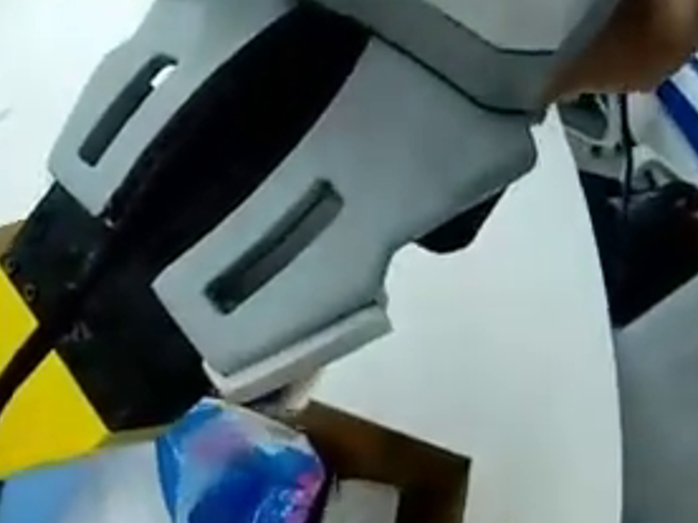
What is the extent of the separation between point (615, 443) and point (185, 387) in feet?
1.06

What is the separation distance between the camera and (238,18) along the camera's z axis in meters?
0.09

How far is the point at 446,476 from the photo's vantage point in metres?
0.18

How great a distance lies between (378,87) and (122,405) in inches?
2.69

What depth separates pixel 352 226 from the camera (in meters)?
0.08

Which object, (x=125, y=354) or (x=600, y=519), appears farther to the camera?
(x=600, y=519)

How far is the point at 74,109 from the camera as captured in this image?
3.89 inches

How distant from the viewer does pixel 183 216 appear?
0.10m

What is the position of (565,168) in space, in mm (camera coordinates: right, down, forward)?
(254, -107, 579)

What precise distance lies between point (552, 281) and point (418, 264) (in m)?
0.12

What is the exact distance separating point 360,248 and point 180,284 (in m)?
0.03

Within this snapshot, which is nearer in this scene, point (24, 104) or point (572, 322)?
point (572, 322)

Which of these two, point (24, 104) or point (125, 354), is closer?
point (125, 354)

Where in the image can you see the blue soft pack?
(236, 473)

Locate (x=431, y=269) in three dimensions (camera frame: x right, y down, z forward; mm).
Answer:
(60, 5, 385)

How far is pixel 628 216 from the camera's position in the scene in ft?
2.93

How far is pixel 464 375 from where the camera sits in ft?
1.05

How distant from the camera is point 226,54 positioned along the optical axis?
3.66 inches
